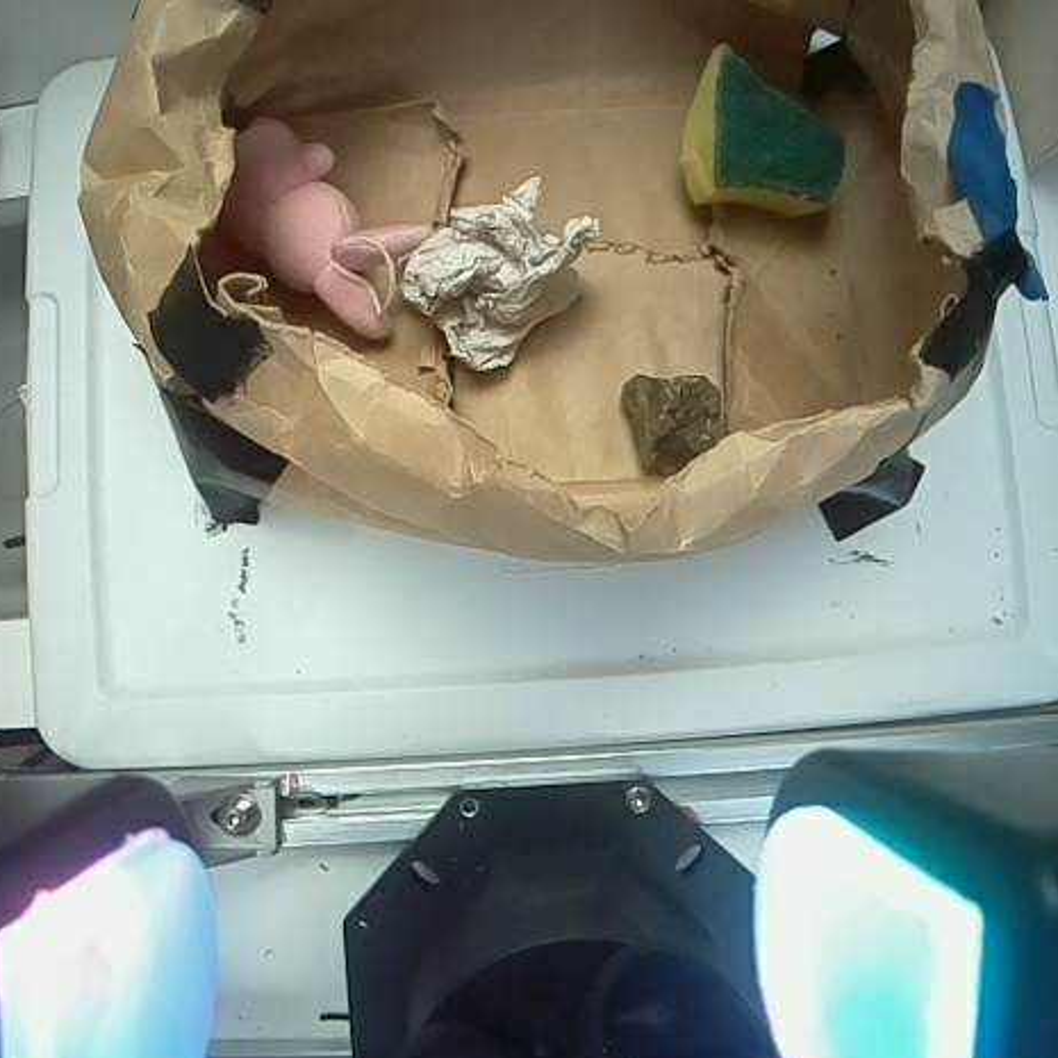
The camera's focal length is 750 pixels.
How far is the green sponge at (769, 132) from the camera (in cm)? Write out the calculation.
Physical size ≈ 5.6 cm
Edge pixels: (686, 122), (842, 142)
Apparent size = √((842 - 686)² + (142 - 122)²) = 157 px
Depth = focal length · physical size / apparent size = 750 · 5.6 / 157 = 26.8 cm
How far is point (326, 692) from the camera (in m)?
0.289
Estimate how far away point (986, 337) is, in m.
0.171
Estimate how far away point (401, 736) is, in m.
0.286
